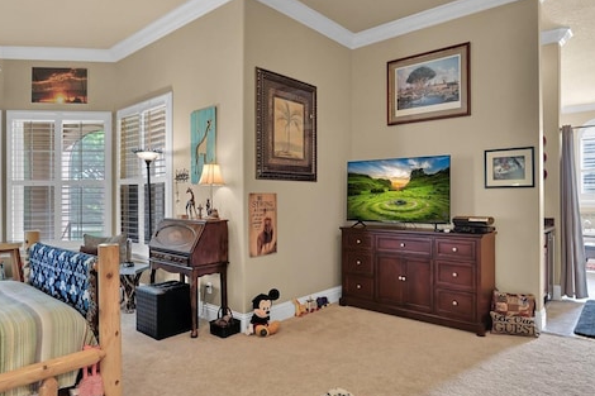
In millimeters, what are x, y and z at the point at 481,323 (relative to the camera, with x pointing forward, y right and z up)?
(3449, 1608, -1092)

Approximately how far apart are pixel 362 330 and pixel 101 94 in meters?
4.41

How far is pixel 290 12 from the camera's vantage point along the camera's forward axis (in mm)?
4012

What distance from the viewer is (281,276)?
3966mm

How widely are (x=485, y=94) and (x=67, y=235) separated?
5205 millimetres

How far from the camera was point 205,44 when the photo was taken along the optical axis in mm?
4000

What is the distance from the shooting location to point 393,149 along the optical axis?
4.45m

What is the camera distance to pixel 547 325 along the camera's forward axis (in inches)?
146

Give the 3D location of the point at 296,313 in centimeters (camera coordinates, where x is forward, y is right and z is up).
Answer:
(401, 0, -115)

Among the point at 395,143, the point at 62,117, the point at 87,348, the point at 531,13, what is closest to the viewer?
the point at 87,348

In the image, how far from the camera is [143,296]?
3.61 meters

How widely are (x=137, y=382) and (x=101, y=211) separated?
328 cm

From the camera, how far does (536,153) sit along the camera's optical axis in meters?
3.50

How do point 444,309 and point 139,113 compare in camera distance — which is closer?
point 444,309

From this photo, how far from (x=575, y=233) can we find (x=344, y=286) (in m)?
2.80

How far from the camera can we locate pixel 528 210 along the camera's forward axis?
11.6 feet

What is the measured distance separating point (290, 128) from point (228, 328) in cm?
199

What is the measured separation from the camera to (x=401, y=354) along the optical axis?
119 inches

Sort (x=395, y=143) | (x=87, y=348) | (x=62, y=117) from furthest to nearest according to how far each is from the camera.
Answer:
(x=62, y=117)
(x=395, y=143)
(x=87, y=348)

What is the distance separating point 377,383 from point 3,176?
16.8 feet

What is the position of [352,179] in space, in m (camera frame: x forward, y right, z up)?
(4.56, 0.63, 0.22)

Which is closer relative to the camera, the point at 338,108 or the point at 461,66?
the point at 461,66

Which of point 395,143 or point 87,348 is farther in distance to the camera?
point 395,143
